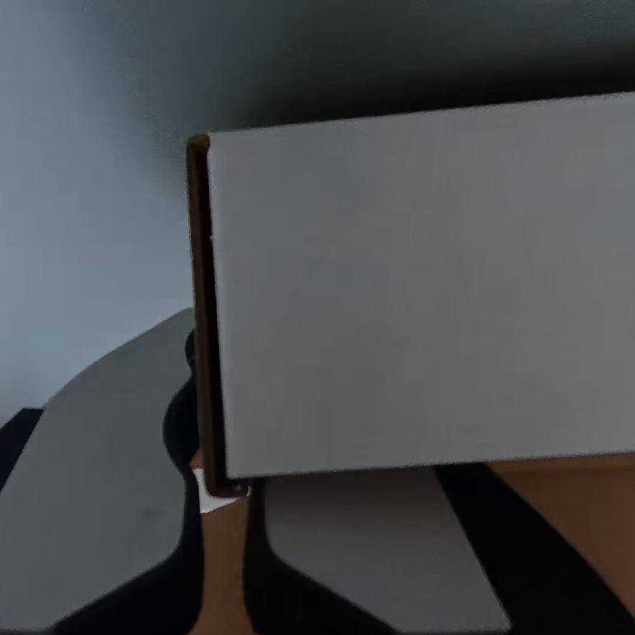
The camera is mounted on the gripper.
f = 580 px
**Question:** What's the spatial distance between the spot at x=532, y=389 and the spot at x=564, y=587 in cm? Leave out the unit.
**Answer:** 2.3

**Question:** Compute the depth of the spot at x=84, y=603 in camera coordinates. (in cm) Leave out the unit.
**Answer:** 5.9

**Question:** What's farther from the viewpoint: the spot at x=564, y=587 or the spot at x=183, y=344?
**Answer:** spot at x=183, y=344

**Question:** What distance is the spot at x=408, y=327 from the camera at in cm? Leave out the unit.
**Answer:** 7.9

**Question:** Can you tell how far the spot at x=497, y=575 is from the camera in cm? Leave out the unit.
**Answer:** 7.1

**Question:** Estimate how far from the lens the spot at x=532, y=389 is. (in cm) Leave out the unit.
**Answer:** 7.8

